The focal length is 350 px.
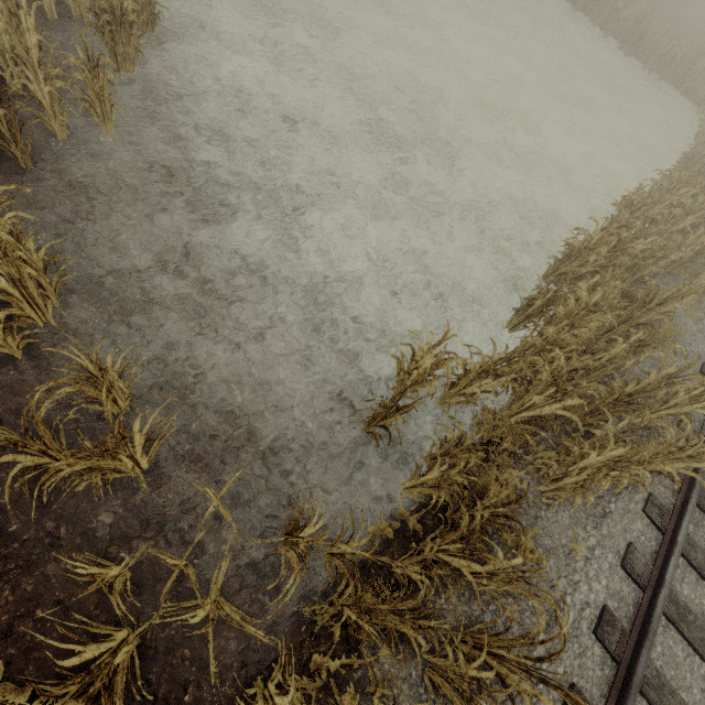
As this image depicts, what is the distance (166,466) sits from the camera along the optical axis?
4.20 meters

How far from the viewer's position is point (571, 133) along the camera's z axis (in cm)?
1355

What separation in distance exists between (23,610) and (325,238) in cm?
627

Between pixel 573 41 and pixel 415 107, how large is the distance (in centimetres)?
1645

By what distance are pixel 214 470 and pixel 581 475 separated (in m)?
4.68

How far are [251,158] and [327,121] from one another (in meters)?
2.56

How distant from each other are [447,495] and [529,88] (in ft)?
54.6

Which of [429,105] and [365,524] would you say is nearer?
[365,524]

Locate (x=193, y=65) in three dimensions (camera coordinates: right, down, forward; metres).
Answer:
(-3.37, -6.08, 7.46)

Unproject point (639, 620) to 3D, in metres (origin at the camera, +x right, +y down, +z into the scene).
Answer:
(3.63, 3.39, 4.46)

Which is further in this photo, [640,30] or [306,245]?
[640,30]

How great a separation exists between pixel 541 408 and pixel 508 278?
4.05 metres

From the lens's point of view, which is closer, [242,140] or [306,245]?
[306,245]

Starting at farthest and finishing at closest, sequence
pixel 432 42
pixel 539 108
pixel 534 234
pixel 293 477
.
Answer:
pixel 539 108 → pixel 432 42 → pixel 534 234 → pixel 293 477

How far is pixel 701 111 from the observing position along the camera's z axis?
769 inches

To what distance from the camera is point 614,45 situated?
20359 mm

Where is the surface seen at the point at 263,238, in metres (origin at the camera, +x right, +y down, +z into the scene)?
(-1.56, -2.00, 6.20)

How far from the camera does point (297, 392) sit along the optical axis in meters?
5.18

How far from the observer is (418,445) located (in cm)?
546

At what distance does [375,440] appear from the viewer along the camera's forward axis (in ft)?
15.8

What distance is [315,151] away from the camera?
25.3ft

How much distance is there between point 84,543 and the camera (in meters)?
3.65

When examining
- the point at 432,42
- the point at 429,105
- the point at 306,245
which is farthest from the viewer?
the point at 432,42
